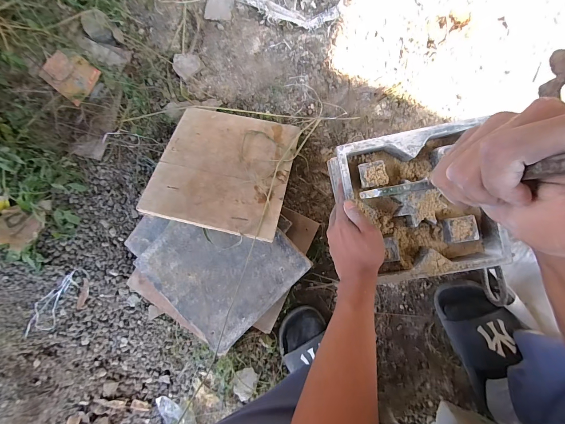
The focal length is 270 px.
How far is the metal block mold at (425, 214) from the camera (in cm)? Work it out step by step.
Opposite edges: (337, 147), (485, 121)
Actual span ≈ 24.4 cm
Span in pixels = √((485 − 337)² + (147 − 121)²) = 150 px
Depth = focal length × actual span / span in pixels = 270 × 24.4 / 150 = 43.9 cm
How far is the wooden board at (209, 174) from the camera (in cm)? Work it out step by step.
Opposite edges: (159, 159), (286, 188)
Actual span ≈ 24.6 cm
Span in pixels = √((286 − 159)² + (188 − 159)²) = 130 px
Depth = focal length × actual span / span in pixels = 270 × 24.6 / 130 = 51.1 cm
